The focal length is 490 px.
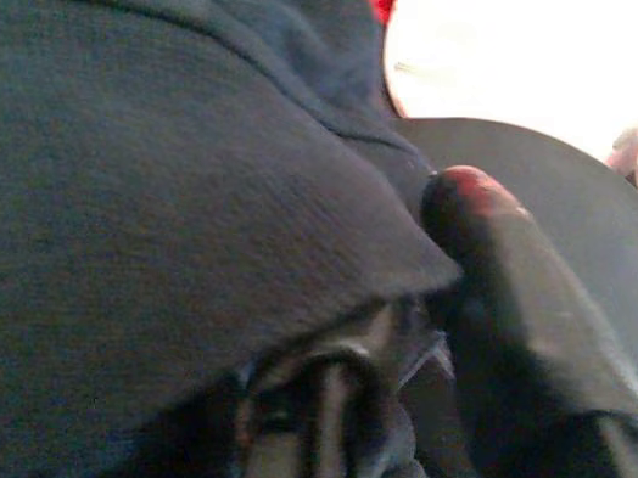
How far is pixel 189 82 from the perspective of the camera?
0.214ft

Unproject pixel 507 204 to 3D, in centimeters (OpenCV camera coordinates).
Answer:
(2.8, -0.5, 7.3)

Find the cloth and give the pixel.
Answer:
(134, 180)

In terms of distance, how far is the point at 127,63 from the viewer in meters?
0.064

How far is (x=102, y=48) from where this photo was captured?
6.4 centimetres

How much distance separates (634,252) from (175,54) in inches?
12.35

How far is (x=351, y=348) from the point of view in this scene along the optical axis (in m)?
0.059

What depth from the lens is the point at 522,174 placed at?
32.0 cm

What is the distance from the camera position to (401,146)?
109mm

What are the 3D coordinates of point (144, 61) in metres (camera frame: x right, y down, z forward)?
(-0.022, -0.023, 0.065)

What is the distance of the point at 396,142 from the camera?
0.358ft

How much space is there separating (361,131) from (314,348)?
5.9 centimetres

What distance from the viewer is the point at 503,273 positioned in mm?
63
